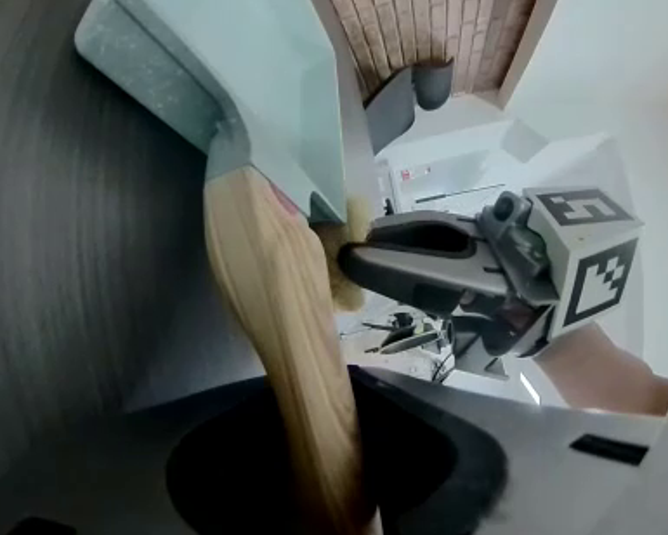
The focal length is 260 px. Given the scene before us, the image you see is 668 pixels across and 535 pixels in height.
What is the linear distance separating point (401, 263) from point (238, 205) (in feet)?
0.328

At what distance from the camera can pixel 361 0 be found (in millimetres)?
544

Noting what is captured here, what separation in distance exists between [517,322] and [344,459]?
0.131m

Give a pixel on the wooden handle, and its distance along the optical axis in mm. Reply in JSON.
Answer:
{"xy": [283, 341], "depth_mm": 72}

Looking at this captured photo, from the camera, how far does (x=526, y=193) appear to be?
156 millimetres

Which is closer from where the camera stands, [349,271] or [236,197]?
[236,197]

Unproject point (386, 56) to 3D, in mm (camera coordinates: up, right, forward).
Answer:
(794, 205, 809)

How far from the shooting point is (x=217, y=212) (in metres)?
0.078

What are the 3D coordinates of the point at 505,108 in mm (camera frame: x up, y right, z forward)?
(778, 873, 1051)

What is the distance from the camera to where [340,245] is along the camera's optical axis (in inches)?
6.36

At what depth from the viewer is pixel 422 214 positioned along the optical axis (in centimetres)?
19.3

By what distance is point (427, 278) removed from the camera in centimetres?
14.3

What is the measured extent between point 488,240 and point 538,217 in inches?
1.48

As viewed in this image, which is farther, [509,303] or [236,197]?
[509,303]

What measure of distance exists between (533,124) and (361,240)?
1606 mm

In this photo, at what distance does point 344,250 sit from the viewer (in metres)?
0.159

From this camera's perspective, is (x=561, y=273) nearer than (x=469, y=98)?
Yes

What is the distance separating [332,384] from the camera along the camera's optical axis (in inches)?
2.85
